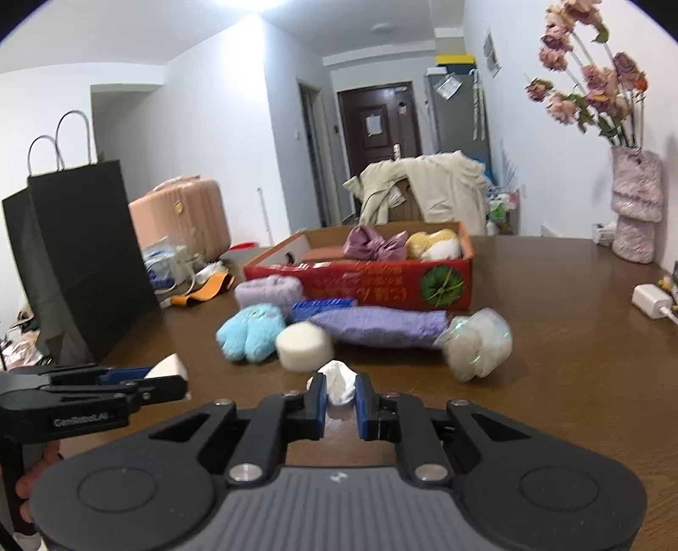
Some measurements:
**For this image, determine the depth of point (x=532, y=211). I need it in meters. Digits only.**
1.475

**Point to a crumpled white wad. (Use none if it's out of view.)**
(x=339, y=379)

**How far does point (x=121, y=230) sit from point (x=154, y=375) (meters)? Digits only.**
0.461

